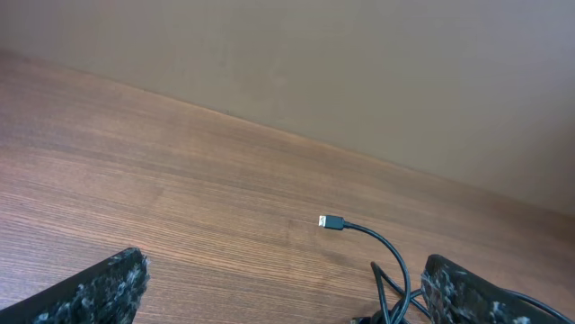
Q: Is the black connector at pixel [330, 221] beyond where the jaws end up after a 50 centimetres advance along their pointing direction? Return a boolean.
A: False
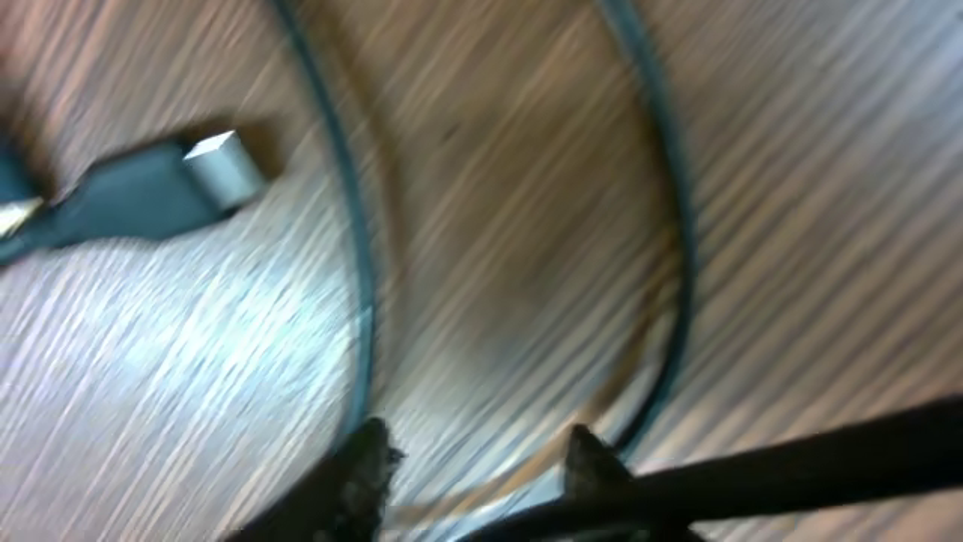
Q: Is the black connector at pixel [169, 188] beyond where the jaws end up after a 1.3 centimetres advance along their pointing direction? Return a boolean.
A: True
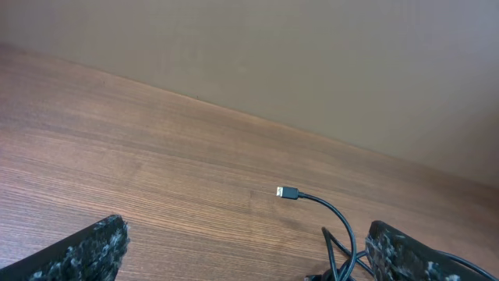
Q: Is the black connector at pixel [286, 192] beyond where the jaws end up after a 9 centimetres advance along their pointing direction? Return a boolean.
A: True
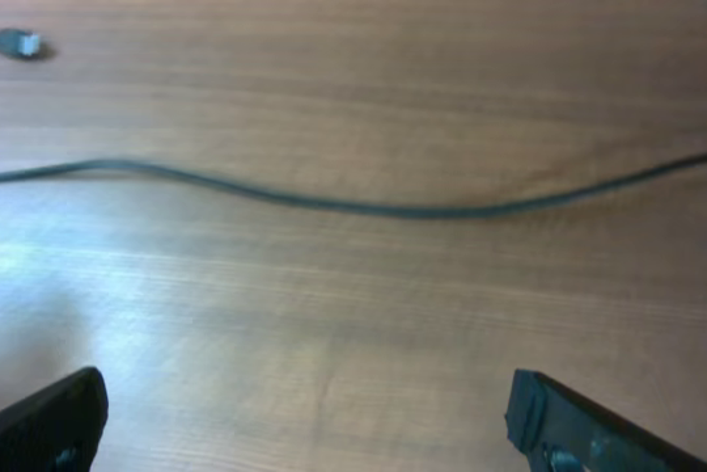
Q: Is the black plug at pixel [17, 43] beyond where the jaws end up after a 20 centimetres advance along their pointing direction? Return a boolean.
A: True
